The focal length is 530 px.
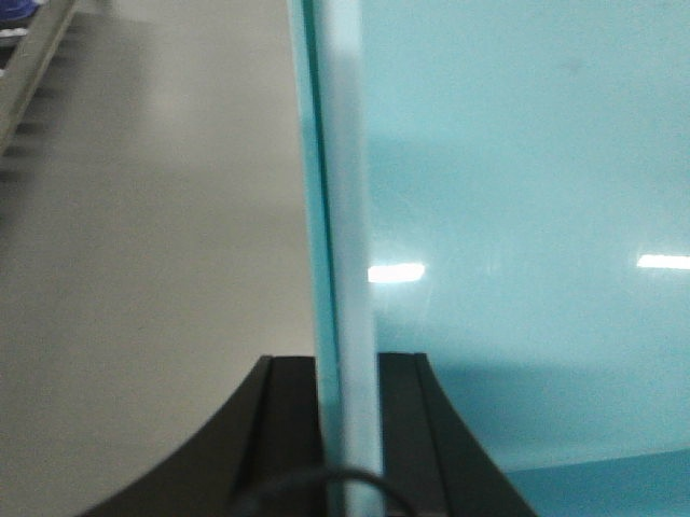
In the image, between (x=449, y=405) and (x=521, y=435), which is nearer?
(x=449, y=405)

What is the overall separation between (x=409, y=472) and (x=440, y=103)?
0.135 meters

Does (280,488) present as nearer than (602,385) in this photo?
Yes

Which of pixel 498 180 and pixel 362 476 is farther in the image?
pixel 498 180

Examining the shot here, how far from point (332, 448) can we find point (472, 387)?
99mm

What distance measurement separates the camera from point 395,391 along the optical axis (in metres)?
0.088

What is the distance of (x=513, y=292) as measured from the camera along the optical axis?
176 millimetres

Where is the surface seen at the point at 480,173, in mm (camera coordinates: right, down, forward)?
(49, -20, 177)

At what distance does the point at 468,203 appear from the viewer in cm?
17.5

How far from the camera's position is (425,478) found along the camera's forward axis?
7.0 cm

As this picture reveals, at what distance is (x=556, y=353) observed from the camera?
0.180 metres

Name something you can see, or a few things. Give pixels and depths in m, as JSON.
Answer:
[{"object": "pale cyan blue bin", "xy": [516, 215], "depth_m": 0.177}]

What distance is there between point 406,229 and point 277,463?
10.4cm

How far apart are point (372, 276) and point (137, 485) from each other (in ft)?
0.310

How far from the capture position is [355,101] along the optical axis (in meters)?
0.076

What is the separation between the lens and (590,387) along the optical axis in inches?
7.21

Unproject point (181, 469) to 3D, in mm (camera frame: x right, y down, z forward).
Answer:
(-20, 31, 70)

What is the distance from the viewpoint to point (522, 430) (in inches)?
6.83
